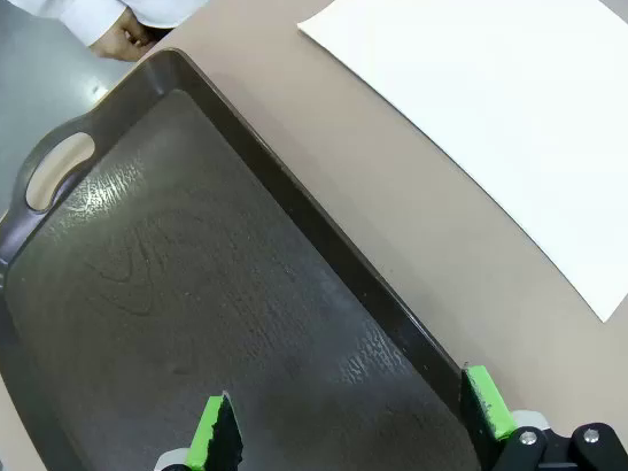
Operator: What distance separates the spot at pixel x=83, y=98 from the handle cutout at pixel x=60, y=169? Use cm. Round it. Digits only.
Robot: 145
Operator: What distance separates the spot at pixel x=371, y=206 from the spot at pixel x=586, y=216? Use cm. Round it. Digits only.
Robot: 14
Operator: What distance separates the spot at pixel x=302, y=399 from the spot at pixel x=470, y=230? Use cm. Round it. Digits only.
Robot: 14
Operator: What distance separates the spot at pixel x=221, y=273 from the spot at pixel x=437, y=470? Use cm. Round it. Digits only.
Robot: 18
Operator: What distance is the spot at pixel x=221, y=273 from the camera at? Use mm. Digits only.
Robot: 256
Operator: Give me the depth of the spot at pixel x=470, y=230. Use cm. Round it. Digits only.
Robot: 24
